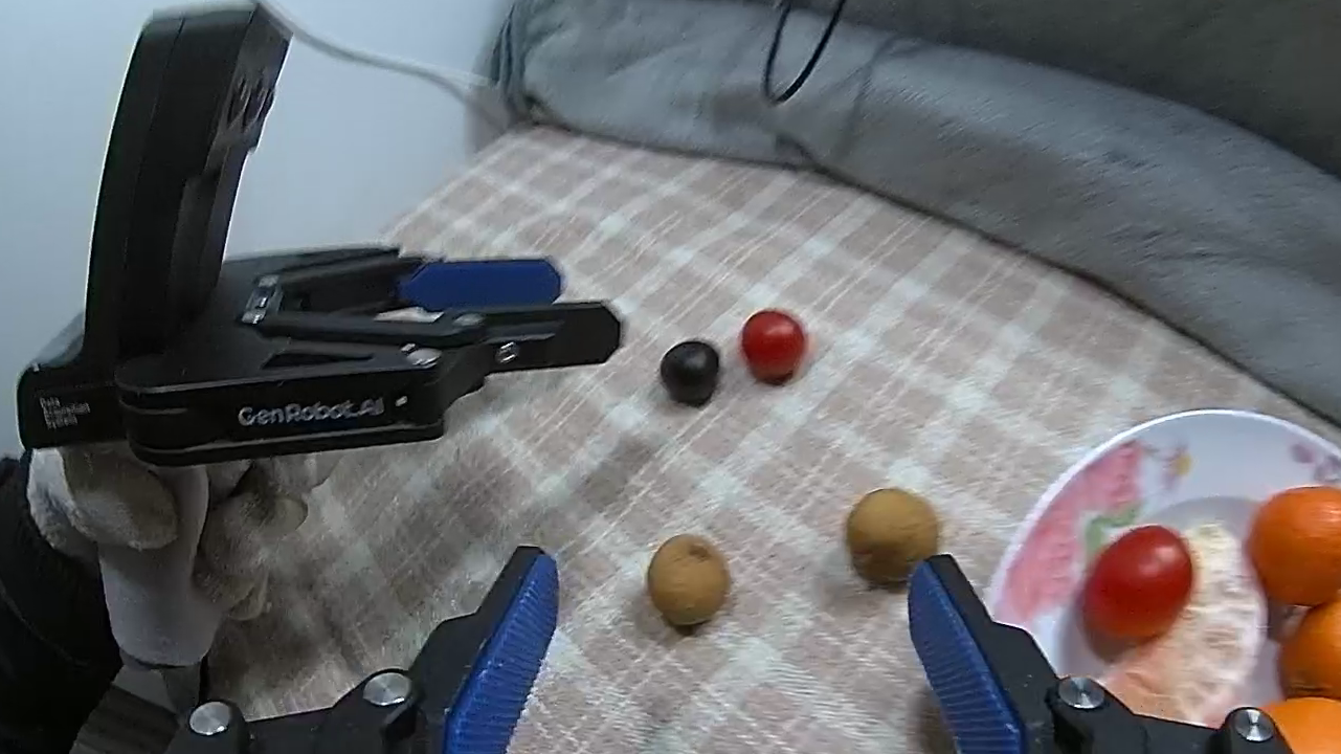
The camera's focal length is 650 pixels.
How wide do my fingers need to spread to hold the plum?
2.4 centimeters
Along the viewing direction, how far away is the plate?
16.2 centimeters
